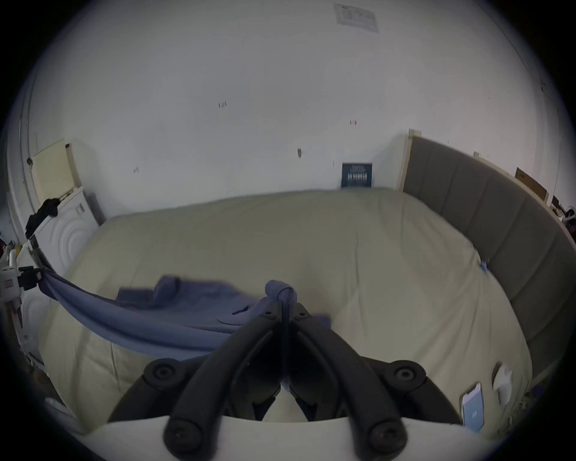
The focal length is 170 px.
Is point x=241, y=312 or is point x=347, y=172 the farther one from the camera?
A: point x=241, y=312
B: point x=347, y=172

B

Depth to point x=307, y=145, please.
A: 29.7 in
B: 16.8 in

A

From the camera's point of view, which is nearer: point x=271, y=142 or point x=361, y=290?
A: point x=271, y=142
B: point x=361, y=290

B

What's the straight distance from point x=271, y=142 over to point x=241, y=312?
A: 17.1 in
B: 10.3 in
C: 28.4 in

C

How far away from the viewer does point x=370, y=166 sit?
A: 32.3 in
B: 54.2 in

A

